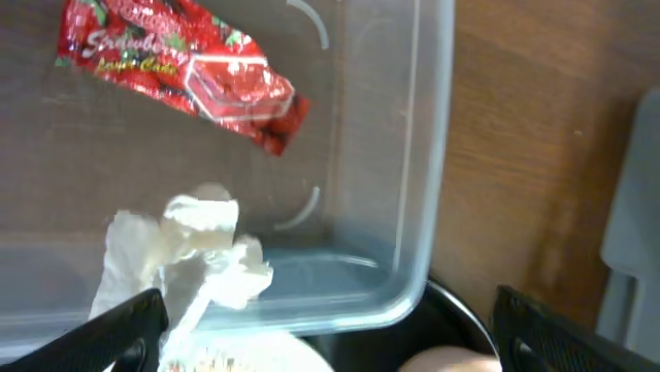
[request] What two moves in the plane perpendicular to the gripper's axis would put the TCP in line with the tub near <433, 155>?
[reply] 4.1 cm to the right / 2.5 cm up
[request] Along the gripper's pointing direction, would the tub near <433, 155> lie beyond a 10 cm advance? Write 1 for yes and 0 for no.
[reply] 0
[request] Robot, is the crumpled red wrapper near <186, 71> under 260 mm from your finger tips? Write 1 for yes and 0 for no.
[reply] 1
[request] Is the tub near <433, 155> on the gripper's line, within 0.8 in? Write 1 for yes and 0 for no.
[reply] 0
